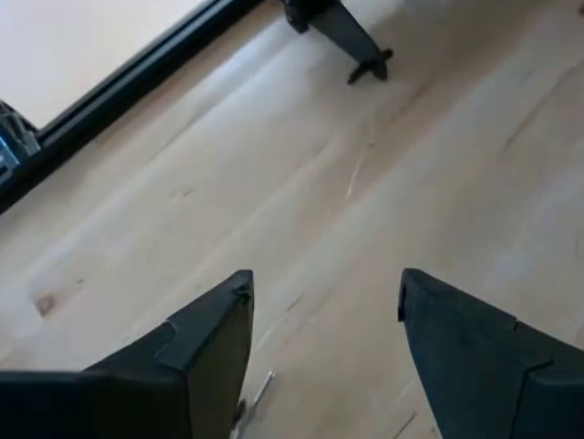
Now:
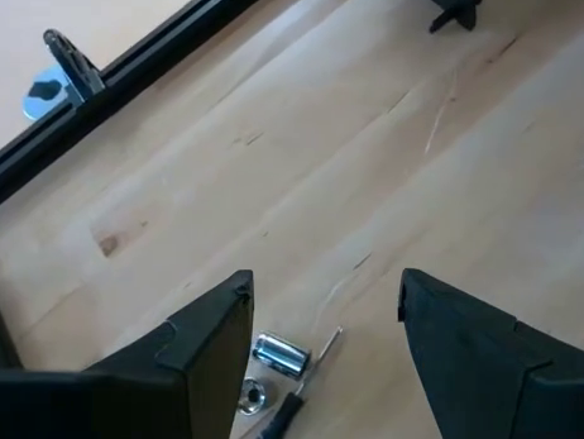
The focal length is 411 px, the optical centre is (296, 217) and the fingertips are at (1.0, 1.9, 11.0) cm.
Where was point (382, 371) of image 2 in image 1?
[319, 412]
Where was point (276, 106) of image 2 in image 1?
[210, 158]
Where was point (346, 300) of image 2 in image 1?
[278, 344]
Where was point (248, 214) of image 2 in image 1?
[183, 265]
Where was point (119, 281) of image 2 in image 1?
[55, 340]
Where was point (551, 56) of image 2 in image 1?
[456, 102]
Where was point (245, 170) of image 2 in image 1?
[181, 221]
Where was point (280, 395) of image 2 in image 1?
out of view
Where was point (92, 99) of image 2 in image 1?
[27, 161]
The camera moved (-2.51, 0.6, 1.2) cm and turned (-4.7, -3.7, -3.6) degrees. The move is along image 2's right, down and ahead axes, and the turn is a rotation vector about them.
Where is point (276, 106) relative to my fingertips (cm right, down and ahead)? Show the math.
In image 1: (210, 158)
Lens distortion: small
Corrected for the turn = (210, 158) rotated by (4.7, 3.7, 3.6) degrees = (241, 119)
Disparity in x = 241 - 276 = -35 px
Pixels from centre = 241 - 296 = -55 px
Depth = (focal length · move right - pixels from centre · move ahead) / disparity = (411 · (-2.51) - (-55) · 1.2) / (-35) = (-1031.61 - (-66)) / (-35) = -965.61 / (-35) = 27.6 cm
Right of the camera = (x - centre x) · depth / focal length = (276 - 296) · 27.6 / 411 = -1.3 cm
Down from the camera = (y - centre y) · depth / focal length = (106 - 217) · 27.6 / 411 = -7.5 cm
Offset = (right, down, depth) - fingertips = (-1.3, -7.5, 27.6) - (1.0, 1.9, 11.0) = (-2.3, -9.4, 16.6) cm
Would closing now pinch that exact spot? no
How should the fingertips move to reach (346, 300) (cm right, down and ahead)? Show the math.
In image 1: (278, 344)
Lens distortion: small
Corrected for the turn = (278, 344) rotated by (4.7, 3.7, 3.6) degrees = (298, 307)
Disparity in x = 298 - 346 = -48 px
Pixels from centre = 298 - 296 = 2 px
Depth = (focal length · move right - pixels from centre · move ahead) / disparity = (411 · (-2.51) - 2 · 1.2) / (-48) = (-1031.61 - 2.4) / (-48) = -1034.01 / (-48) = 21.5 cm
Right of the camera = (x - centre x) · depth / focal length = (346 - 296) · 21.5 / 411 = 2.6 cm
Down from the camera = (y - centre y) · depth / focal length = (300 - 217) · 21.5 / 411 = 4.3 cm
Offset = (right, down, depth) - fingertips = (2.6, 4.3, 21.5) - (1.0, 1.9, 11.0) = (1.6, 2.4, 10.5) cm
Would closing now pinch that exact spot? no
